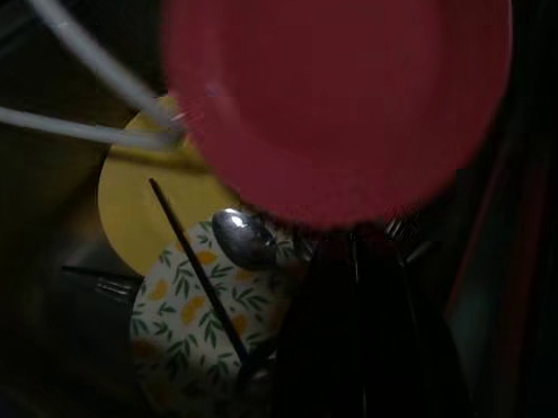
Operator: Give me the longest visible dimension of the spoon seen at (248, 243). I need it in cm.
Robot: The true length of the spoon seen at (248, 243), not its pixel size, is 6.5 centimetres.
Operator: To pick up the spoon seen at (248, 243), how wide is it across in cm?
Robot: Width-wise, the spoon seen at (248, 243) comes in at 3.8 centimetres.
